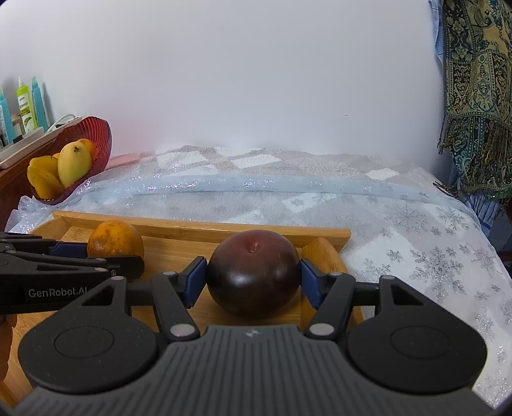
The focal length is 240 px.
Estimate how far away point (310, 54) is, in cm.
39.6
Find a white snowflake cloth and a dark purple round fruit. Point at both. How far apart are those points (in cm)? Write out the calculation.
White snowflake cloth: pixel (400, 230), depth ~ 23.6 cm
Dark purple round fruit: pixel (253, 270), depth ~ 11.8 cm
Gap in the image plane ~ 16.9 cm
Depth gap = 23.6 - 11.8 = 11.8 cm
Total distance = sqrt(gap in the image plane**2 + depth gap**2) = sqrt(16.9**2 + 11.8**2) = 20.6 cm
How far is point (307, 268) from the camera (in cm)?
12.1
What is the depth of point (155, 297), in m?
0.07
